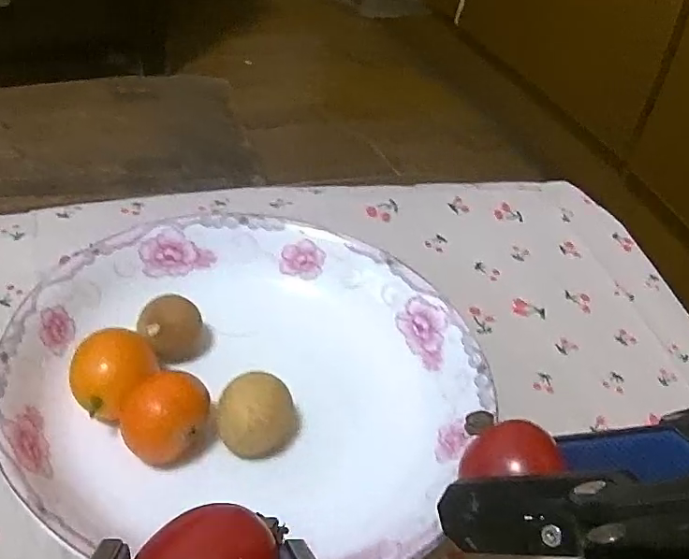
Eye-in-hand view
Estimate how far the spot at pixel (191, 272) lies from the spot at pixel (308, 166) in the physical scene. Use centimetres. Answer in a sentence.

That's roughly 61.0 cm.

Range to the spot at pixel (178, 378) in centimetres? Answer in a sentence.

The depth is 23.6 cm.

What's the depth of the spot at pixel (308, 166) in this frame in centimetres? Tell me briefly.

Close to 90.0 cm.

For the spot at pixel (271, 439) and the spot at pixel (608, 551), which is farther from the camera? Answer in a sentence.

The farther one is the spot at pixel (271, 439).

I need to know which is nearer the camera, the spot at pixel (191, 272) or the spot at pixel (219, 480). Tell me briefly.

The spot at pixel (219, 480), I think.

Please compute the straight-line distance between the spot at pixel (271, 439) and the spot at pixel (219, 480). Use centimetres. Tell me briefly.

Approximately 2.4 cm.

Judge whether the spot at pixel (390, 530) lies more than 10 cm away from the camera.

yes

